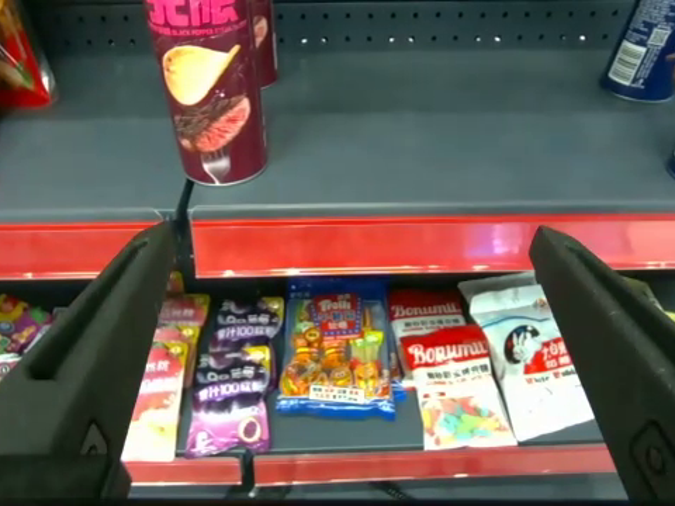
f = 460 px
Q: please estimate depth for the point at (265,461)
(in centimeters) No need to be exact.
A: 61
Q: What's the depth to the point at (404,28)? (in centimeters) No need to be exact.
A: 53
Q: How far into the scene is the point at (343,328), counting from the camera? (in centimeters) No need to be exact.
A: 71
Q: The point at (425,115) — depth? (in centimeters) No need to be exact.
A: 42
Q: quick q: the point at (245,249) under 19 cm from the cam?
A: no
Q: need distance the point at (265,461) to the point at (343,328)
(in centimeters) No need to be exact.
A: 22
